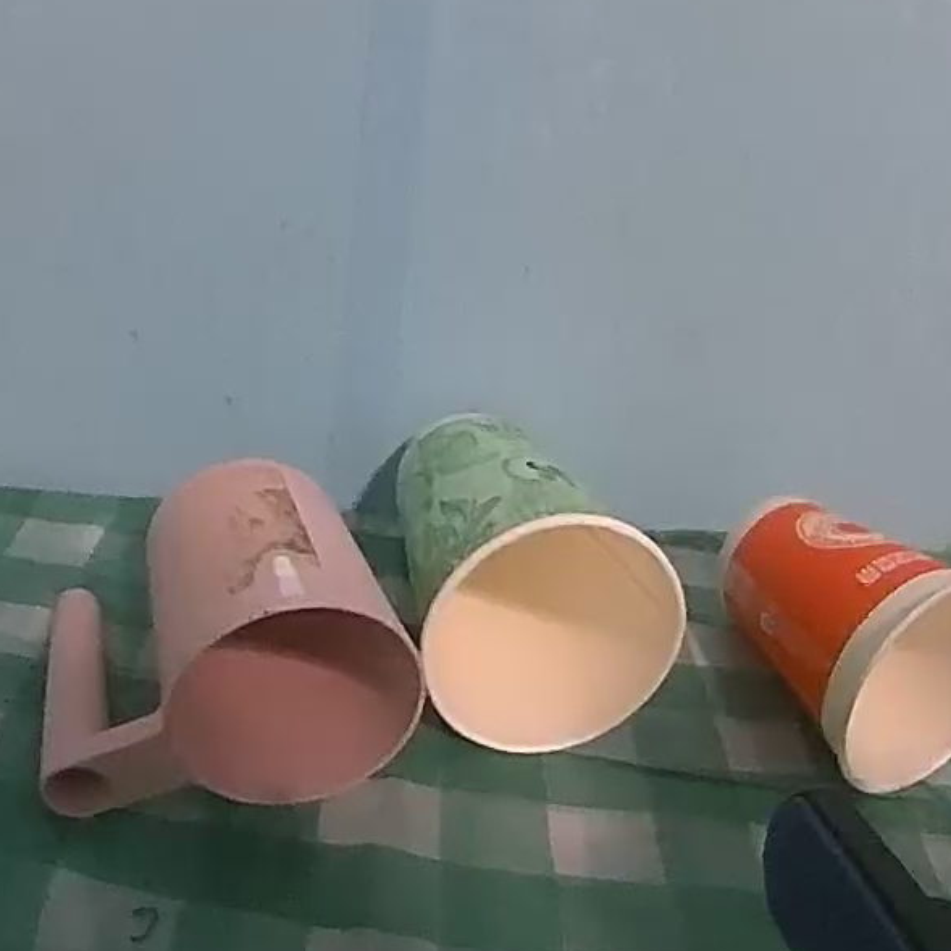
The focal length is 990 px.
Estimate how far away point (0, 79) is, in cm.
34.7
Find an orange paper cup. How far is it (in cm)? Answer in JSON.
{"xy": [895, 704], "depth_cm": 32.7}
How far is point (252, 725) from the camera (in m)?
0.298
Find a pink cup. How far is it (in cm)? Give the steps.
Pixel: (284, 661)
Endpoints: (215, 465), (236, 800)
Size in pixels = sqrt((236 - 215)**2 + (800 - 465)**2) = 336 px
True size ~ 10.7 cm
Distance from the camera = focal length * true size / size in pixels = 990 * 10.7 / 336 = 31.5 cm
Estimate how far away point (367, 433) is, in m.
0.427
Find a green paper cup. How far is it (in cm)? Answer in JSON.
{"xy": [554, 609], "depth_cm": 34.8}
